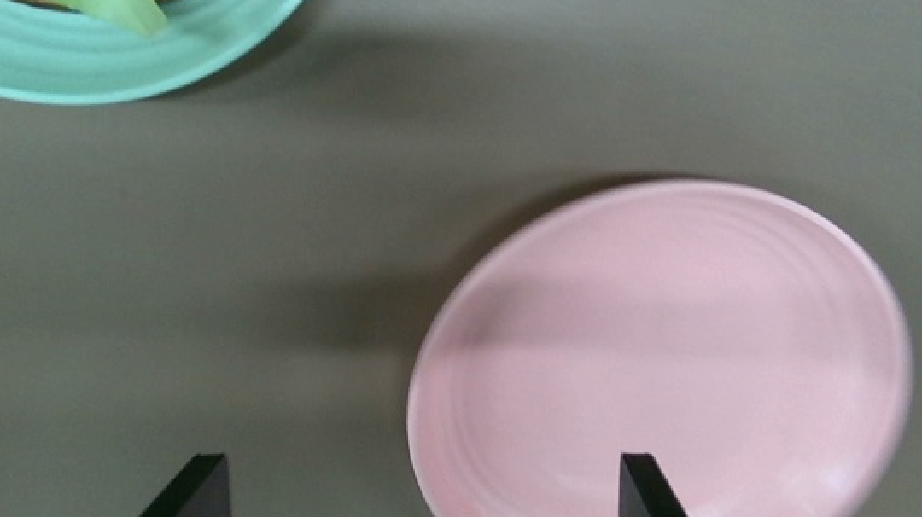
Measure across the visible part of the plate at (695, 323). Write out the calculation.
Real span ≈ 19.5 cm
Edge pixels: (411, 449), (904, 327)
Apparent span = √((904 - 411)² + (449 - 327)²) = 508 px
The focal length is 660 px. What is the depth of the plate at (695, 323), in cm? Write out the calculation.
Distance = focal length · real span / apparent span = 660 · 19.5 / 508 = 25.3 cm
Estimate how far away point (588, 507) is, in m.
0.29
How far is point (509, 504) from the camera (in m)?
0.28
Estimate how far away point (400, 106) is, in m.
0.24
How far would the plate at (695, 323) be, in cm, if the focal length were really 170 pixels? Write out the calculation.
Distance = focal length · real span / apparent span = 170 · 19.5 / 508 = 6.5 cm
